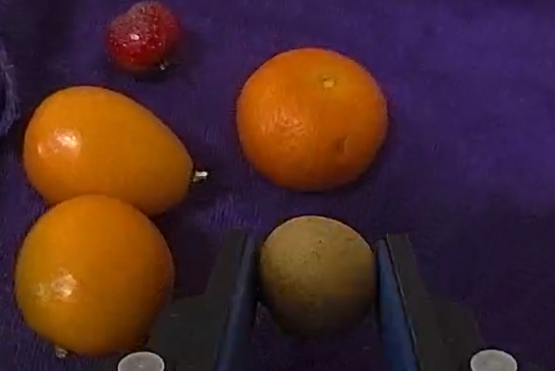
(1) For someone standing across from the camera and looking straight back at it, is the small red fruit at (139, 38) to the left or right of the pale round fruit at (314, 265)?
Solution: right
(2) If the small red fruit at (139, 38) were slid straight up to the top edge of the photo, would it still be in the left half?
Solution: yes
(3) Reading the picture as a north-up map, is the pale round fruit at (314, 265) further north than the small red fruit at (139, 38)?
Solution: no
